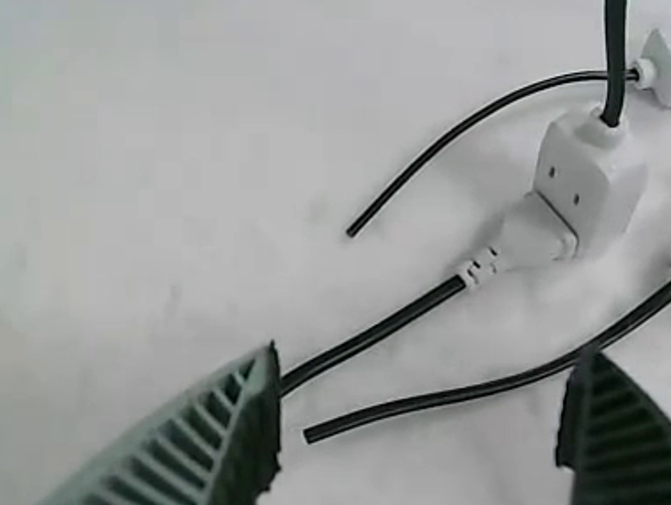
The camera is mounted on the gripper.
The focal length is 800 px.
Operator: Compare the point at column 530, row 380 with the point at column 659, row 23: which one is closer to the camera?
Robot: The point at column 530, row 380 is closer to the camera.
Operator: What distance separates the point at column 80, row 147 from the point at column 530, row 380 in centimeters?
Robot: I get 14.9 centimeters.
Operator: Tell me how far into the scene the point at column 108, row 236 sits, measured from the camera. (in centimeters)
Robot: I'd say 23.5 centimeters.
Operator: What distance separates the point at column 80, row 147 from the camera in centimeters?
Robot: Roughly 24.6 centimeters from the viewpoint.
Operator: distance from the point at column 659, row 23 to the point at column 53, row 132 in centimeters?
Robot: It comes to 20.1 centimeters.
Operator: Where along the depth axis is the point at column 172, row 484, counting from the camera in centimeters?
Robot: 9.5 centimeters, roughly.
Operator: Under 30 centimeters from the camera, the point at column 356, row 369? True or false?
Robot: True.
Operator: What distance separates the point at column 53, row 132 from the camera in centimeters?
Robot: Somewhere near 24.8 centimeters.
